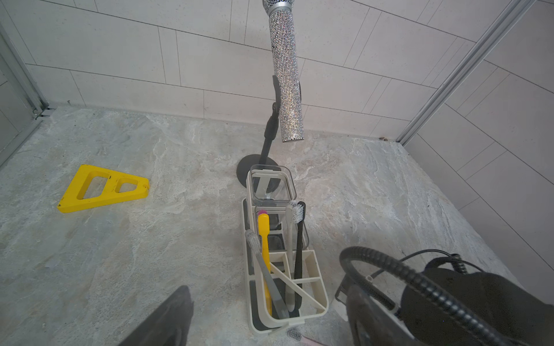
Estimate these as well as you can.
Left/right offset of the yellow brush @ x=262, y=216 with respect to the end effector? 9 millimeters to the left.
Along the approach axis only, how far from the fingertips to the yellow brush @ x=262, y=216? Around 152 millimeters to go.
Say whether the grey brush @ x=252, y=239 is less than 70 millimeters from the pincer tips. Nope.
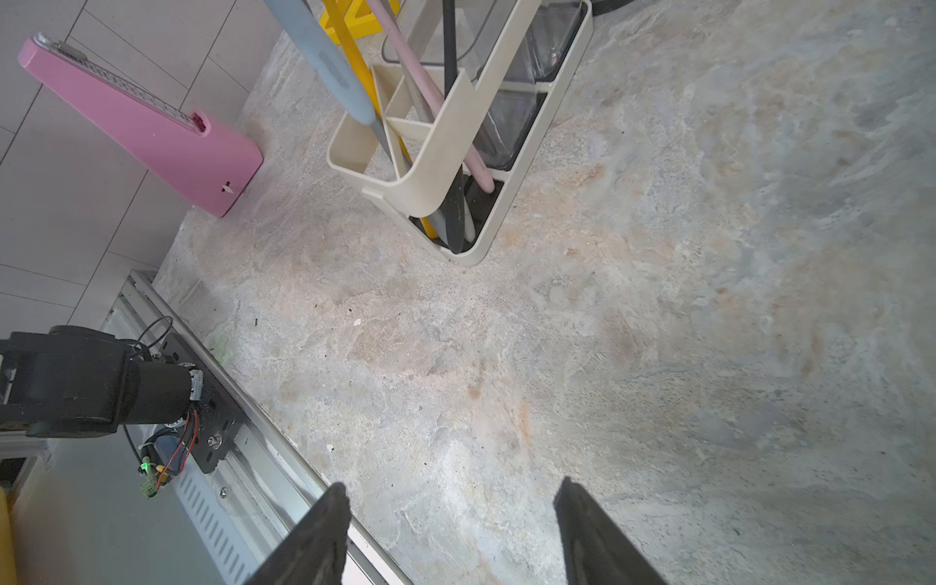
Left/right offset of the pink handle @ x=427, y=86 with respect to the end effector? 17 millimeters to the left.
Along the approach axis only, how far from the fingertips to the pink handle @ x=427, y=86? Around 167 millimeters to go.
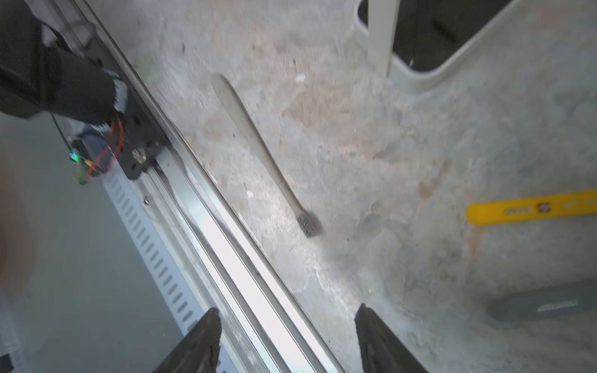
Left/right offset of the grey toothbrush @ x=222, y=87 with respect to the end effector? 75 millimeters to the left.
Along the approach axis only, how far from the fingertips to the grey toothbrush @ x=222, y=87? Around 192 millimeters to go.
